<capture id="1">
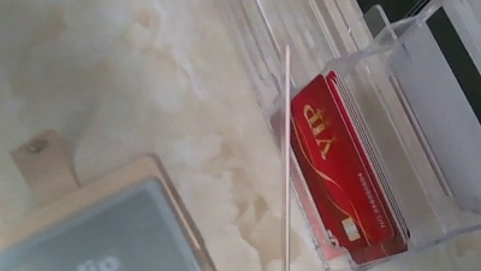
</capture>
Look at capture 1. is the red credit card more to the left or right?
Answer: right
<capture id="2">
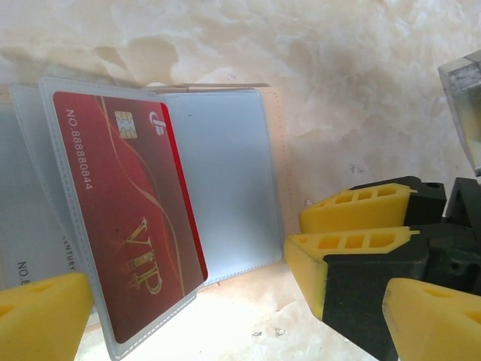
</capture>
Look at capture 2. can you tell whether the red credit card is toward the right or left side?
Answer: left
